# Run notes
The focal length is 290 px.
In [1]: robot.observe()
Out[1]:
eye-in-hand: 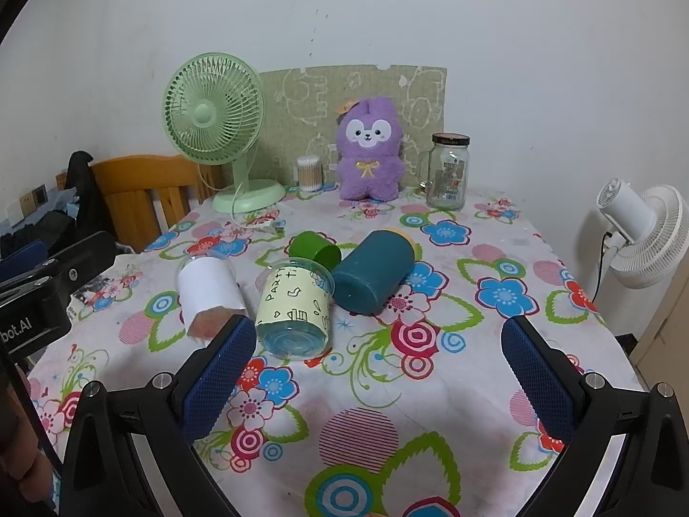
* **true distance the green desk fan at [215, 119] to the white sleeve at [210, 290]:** 34.4 cm
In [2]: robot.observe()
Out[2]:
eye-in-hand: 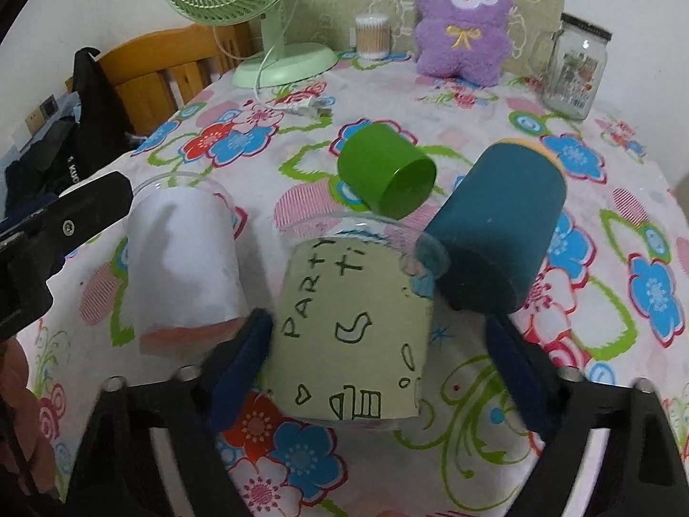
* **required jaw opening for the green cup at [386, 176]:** 6.7 cm
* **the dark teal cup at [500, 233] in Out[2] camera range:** 12.9 cm
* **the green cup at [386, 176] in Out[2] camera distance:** 16.7 cm
